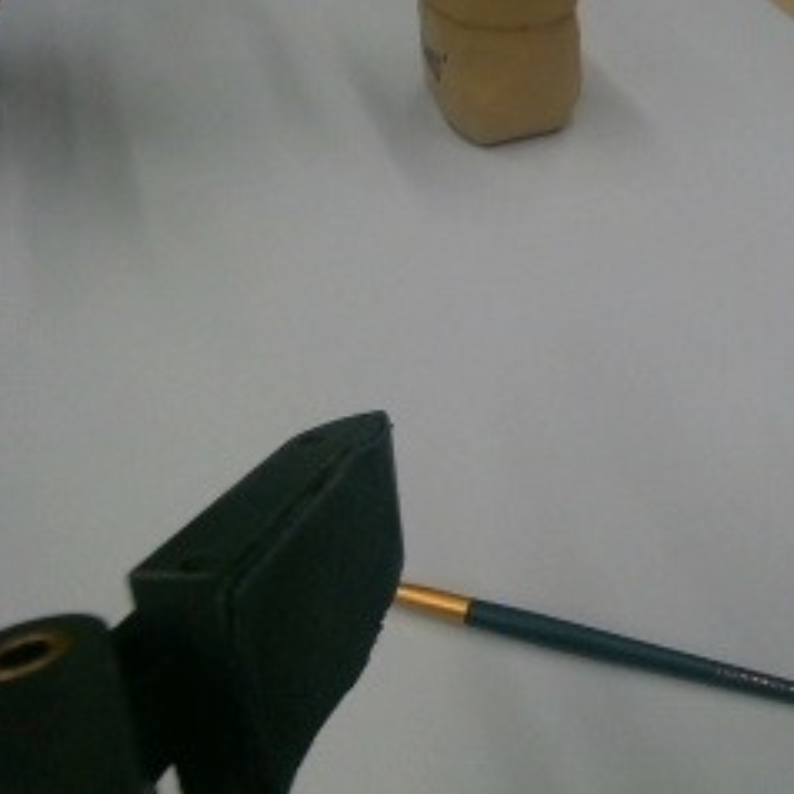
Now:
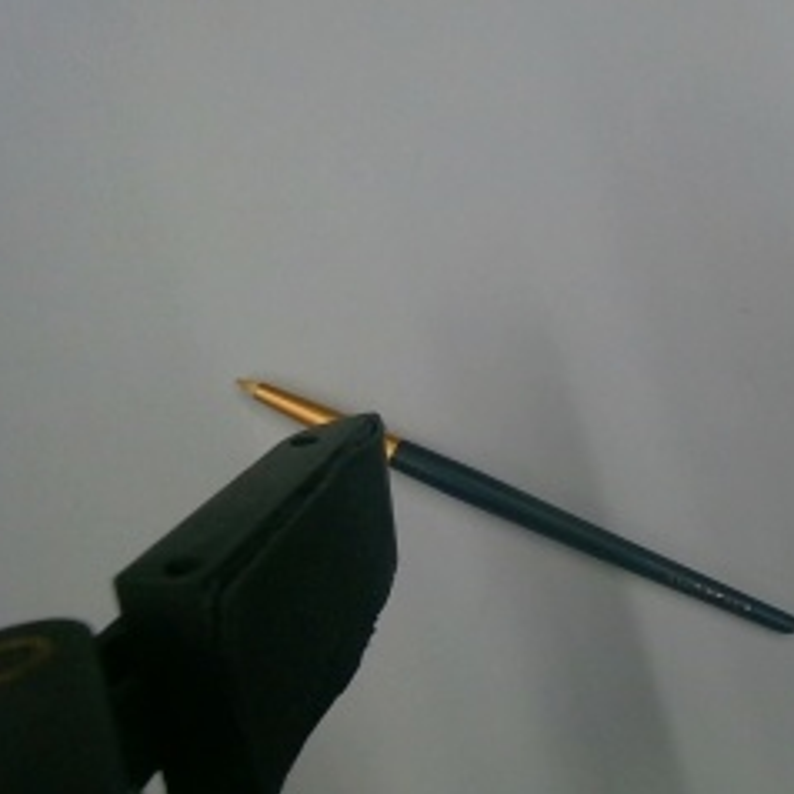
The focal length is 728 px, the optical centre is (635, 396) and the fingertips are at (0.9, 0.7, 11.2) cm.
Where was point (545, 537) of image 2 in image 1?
[600, 662]
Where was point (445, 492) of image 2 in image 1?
[514, 636]
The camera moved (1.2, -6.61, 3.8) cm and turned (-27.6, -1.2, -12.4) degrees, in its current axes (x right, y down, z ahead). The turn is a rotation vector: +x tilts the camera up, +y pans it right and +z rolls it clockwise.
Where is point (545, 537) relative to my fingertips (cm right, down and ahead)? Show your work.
Match in image 1: (600, 662)
Lens distortion: small
Corrected for the turn = (600, 662) rotated by (27.6, 1.2, 12.4) degrees = (601, 291)
Shift in y = 291 − 537 = -246 px
Pixels from centre = 291 − 396 = -105 px
Depth = (focal length × move down − pixels from centre × move ahead) / shift = (728 × (-6.61) − (-105) × 3.8) / (-246) = (-4812.08 − (-399)) / (-246) = -4413.08 / (-246) = 17.9 cm
Right of the camera = (x − centre x) × depth / focal length = (545 − 635) × 17.9 / 728 = -2.2 cm
Down from the camera = (y − centre y) × depth / focal length = (537 − 396) × 17.9 / 728 = 3.5 cm
Offset = (right, down, depth) − fingertips = (-2.2, 3.5, 17.9) − (0.9, 0.7, 11.2) = (-3.1, 2.8, 6.7) cm
Between the fingers? no
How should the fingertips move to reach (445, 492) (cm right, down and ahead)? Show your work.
Match in image 1: (514, 636)
Lens distortion: small
Corrected for the turn = (514, 636) rotated by (27.6, 1.2, 12.4) degrees = (524, 250)
Shift in y = 250 − 492 = -242 px
Pixels from centre = 250 − 396 = -146 px
Depth = (focal length × move down − pixels from centre × move ahead) / shift = (728 × (-6.61) − (-146) × 3.8) / (-242) = (-4812.08 − (-554.8)) / (-242) = -4257.28 / (-242) = 17.6 cm
Right of the camera = (x − centre x) × depth / focal length = (445 − 635) × 17.6 / 728 = -4.6 cm
Down from the camera = (y − centre y) × depth / focal length = (492 − 396) × 17.6 / 728 = 2.3 cm
Offset = (right, down, depth) − fingertips = (-4.6, 2.3, 17.6) − (0.9, 0.7, 11.2) = (-5.5, 1.6, 6.4) cm
Between the fingers? no
